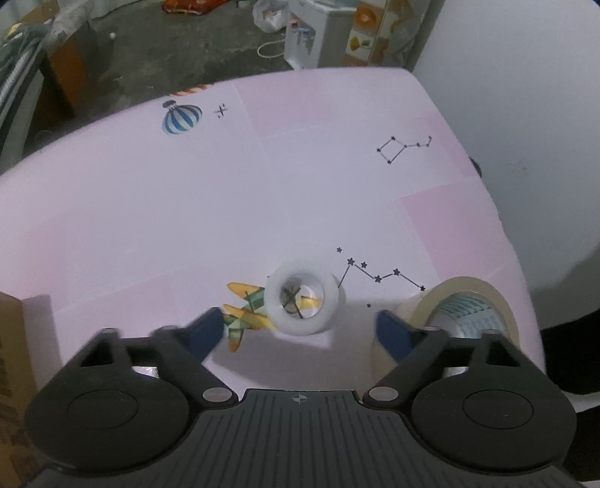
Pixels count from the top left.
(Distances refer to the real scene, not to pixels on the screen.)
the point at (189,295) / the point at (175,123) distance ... 17 centimetres
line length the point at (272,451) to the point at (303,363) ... 14 centimetres
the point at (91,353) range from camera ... 7 centimetres
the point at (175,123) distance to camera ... 23 centimetres
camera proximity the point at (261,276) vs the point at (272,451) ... the point at (272,451)
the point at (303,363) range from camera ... 18 centimetres
